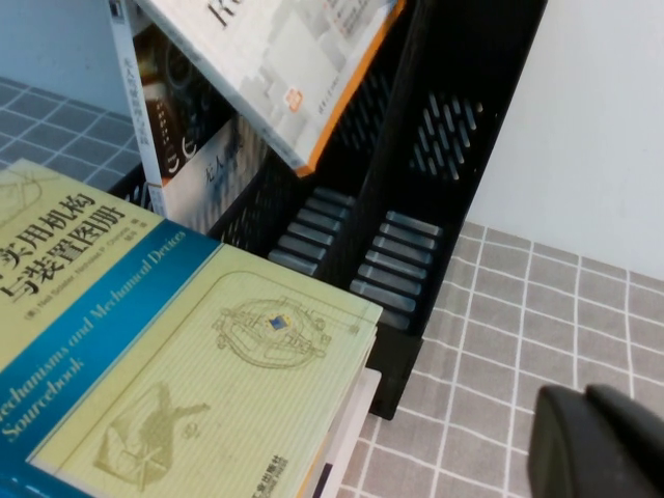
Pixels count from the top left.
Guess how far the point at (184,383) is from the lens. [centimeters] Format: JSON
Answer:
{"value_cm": 32.1}
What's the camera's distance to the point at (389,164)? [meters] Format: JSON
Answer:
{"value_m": 0.566}
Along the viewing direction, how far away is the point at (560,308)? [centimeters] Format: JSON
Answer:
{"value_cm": 58.4}
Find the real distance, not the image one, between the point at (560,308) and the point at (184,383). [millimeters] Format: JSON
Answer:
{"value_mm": 390}
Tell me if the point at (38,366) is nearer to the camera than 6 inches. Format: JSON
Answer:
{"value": false}
